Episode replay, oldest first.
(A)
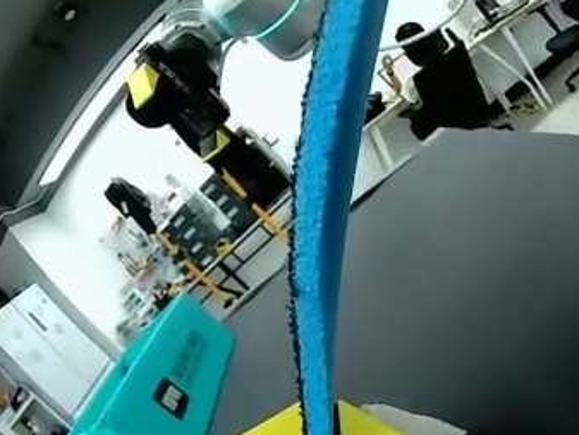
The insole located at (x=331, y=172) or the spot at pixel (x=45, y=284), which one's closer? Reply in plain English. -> The insole located at (x=331, y=172).
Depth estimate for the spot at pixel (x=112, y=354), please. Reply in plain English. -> Roughly 3.01 meters.
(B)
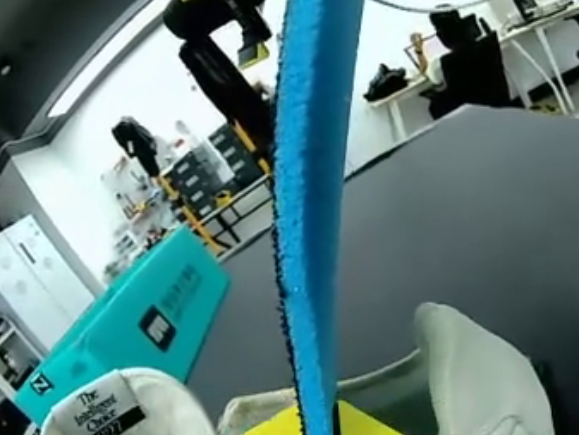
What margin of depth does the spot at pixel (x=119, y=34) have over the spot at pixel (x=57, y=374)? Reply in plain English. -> By about 2.19 meters.
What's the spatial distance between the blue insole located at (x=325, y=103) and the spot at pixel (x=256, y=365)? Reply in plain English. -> Roughly 0.38 meters.
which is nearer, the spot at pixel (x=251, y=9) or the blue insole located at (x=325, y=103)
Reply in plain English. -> The blue insole located at (x=325, y=103) is nearer.
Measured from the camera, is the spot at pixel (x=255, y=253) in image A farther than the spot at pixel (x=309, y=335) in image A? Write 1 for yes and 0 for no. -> 1
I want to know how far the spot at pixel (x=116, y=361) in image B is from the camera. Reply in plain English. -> About 0.38 meters.
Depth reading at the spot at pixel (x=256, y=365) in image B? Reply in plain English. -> Somewhere near 0.39 meters.
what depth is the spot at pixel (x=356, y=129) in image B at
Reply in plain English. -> Around 2.99 meters.
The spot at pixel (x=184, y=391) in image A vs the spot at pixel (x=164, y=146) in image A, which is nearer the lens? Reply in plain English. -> The closer one is the spot at pixel (x=184, y=391) in image A.
